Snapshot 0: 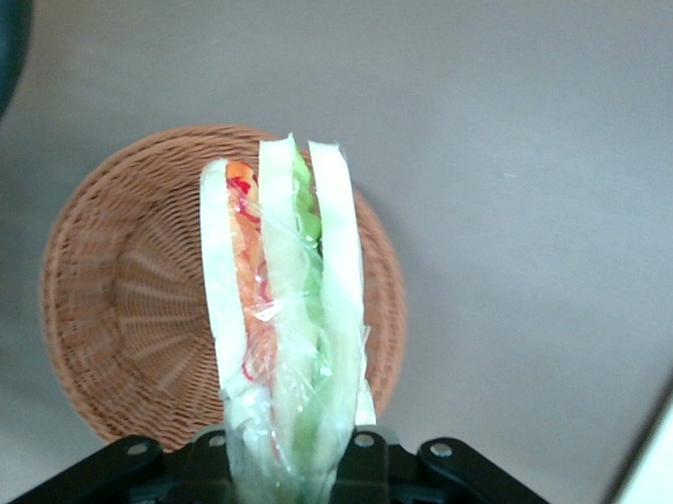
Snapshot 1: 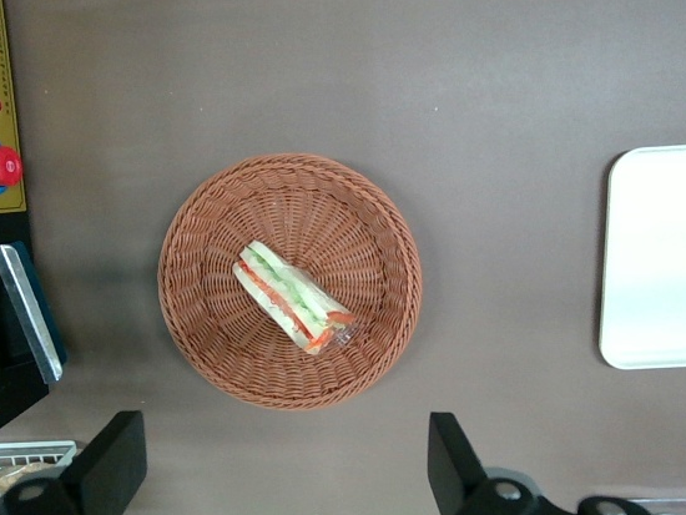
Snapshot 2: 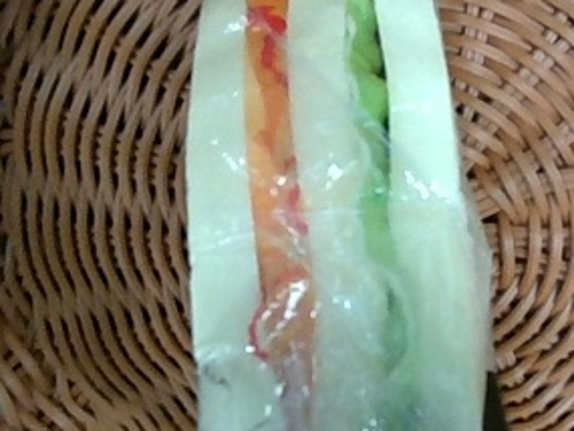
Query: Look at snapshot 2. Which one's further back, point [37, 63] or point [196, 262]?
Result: Point [37, 63].
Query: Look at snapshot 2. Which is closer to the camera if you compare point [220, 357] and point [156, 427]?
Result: Point [220, 357].
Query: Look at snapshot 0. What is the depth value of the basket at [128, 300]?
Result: 39.9 centimeters.
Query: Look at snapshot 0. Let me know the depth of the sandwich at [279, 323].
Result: 12.4 centimeters.
